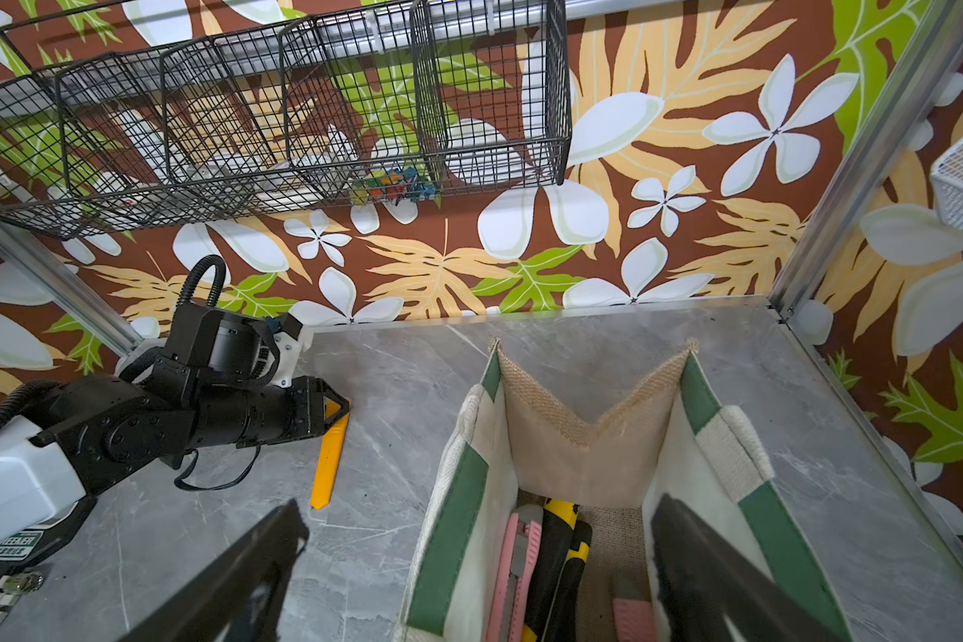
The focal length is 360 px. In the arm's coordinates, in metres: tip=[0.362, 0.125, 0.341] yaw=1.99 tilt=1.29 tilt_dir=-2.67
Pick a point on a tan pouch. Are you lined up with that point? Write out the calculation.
Tan pouch: at (585, 456)
Where the gripper would land, going straight down: below the image
Gap right in the image ~ 0.057 m
Gap up in the image ~ 0.086 m
Image right, in the arm's axes = (cos(yaw), sin(yaw)) = (cos(1.99), sin(1.99)) = (-0.407, 0.913)
Image up, in the arm's axes = (-sin(yaw), cos(yaw)) = (-0.913, -0.407)
Move = gap right * image right + gap up * image up = 0.057 * (-0.407, 0.913) + 0.086 * (-0.913, -0.407) = (-0.102, 0.017) m
New position = tip + move = (0.362, 0.125) + (-0.102, 0.017) = (0.260, 0.142) m
Distance to move = sqrt((-0.102)**2 + 0.017**2) = 0.103 m
Lined up (within 0.02 m)? 0.103 >= 0.02, so no
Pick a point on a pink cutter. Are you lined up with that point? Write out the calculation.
Pink cutter: at (512, 567)
Where the gripper would land, going straight down: below the image
Gap right in the image ~ -0.004 m
Gap up in the image ~ 0.061 m
Image right, in the arm's axes = (cos(yaw), sin(yaw)) = (cos(1.99), sin(1.99)) = (-0.407, 0.913)
Image up, in the arm's axes = (-sin(yaw), cos(yaw)) = (-0.913, -0.407)
Move = gap right * image right + gap up * image up = -0.004 * (-0.407, 0.913) + 0.061 * (-0.913, -0.407) = (-0.054, -0.028) m
New position = tip + move = (0.362, 0.125) + (-0.054, -0.028) = (0.308, 0.097) m
Distance to move = sqrt((-0.054)**2 + (-0.028)**2) = 0.061 m
Lined up (within 0.02 m)? 0.061 >= 0.02, so no
